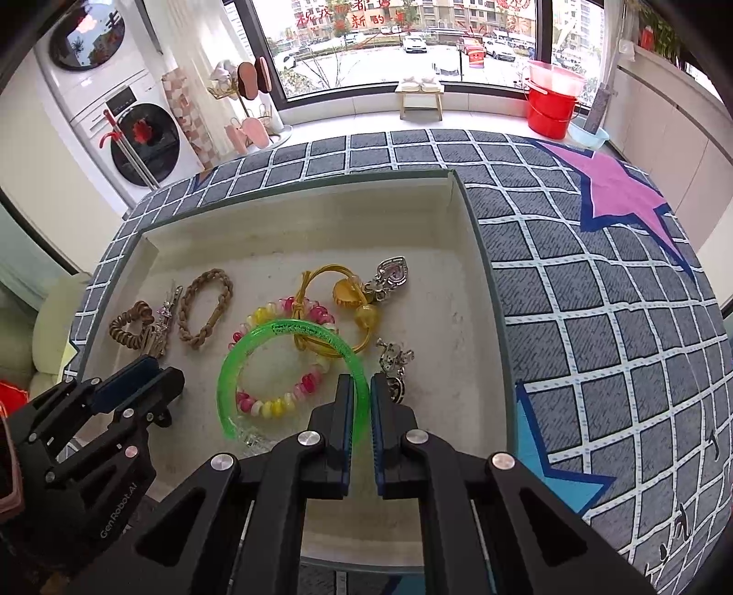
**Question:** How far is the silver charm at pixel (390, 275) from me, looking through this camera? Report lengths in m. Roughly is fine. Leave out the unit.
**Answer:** 0.16

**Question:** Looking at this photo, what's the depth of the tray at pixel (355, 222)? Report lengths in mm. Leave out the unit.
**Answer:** 186

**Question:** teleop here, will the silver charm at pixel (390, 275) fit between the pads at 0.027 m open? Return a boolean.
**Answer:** True

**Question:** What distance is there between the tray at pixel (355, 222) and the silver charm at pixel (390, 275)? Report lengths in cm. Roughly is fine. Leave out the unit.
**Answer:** 5

